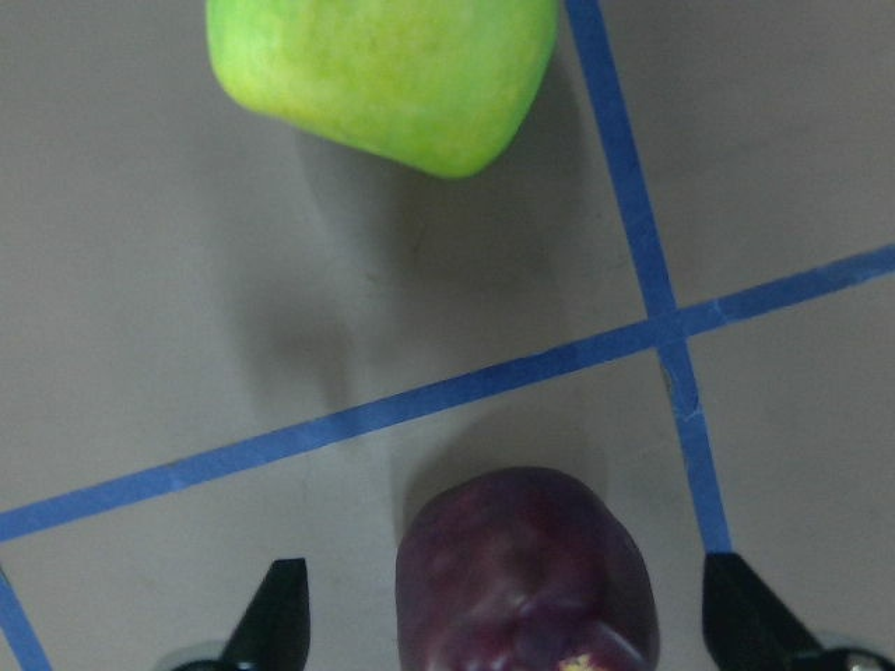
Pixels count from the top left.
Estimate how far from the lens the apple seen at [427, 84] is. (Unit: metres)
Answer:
0.13
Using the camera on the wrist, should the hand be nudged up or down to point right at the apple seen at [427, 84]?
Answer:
up
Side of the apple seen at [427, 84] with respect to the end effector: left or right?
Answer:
left
